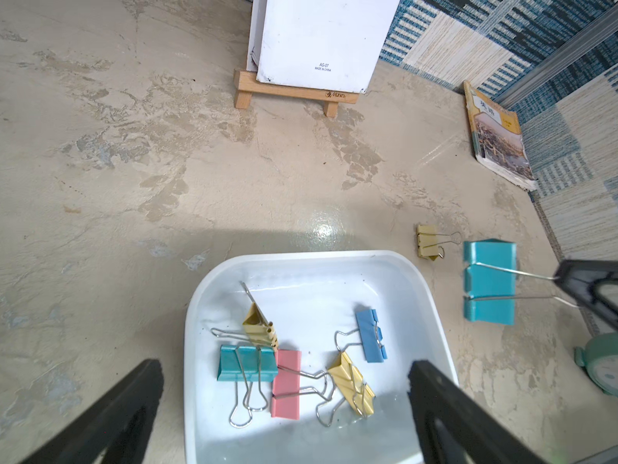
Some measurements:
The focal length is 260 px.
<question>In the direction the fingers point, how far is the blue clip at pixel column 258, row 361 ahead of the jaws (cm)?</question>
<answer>~9.1 centimetres</answer>
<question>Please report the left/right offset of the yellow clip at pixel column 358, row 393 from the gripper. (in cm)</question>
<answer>Right: 6.9 centimetres</answer>
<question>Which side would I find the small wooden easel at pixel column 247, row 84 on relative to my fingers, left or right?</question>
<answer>Left</answer>
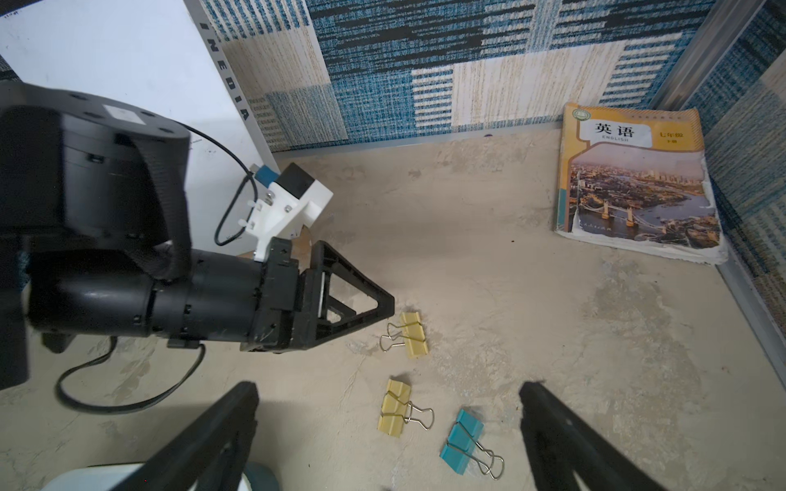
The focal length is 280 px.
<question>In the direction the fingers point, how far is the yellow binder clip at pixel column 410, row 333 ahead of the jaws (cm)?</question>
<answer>~21.5 centimetres</answer>
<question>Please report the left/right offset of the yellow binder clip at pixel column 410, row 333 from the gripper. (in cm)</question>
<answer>Right: 2.7 centimetres</answer>
